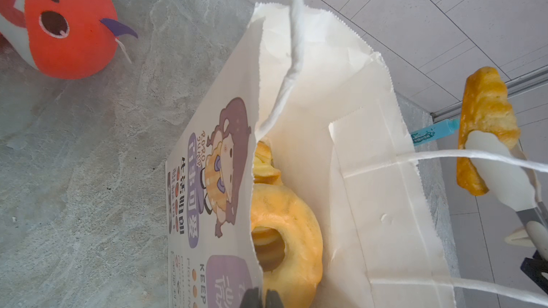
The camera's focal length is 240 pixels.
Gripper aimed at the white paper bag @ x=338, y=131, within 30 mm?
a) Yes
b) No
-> b
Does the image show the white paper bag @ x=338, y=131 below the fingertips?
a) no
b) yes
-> a
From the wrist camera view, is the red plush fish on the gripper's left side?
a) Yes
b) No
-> a
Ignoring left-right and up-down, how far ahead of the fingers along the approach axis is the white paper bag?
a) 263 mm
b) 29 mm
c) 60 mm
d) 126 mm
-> d
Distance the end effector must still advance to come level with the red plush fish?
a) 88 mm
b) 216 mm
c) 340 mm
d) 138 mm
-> b
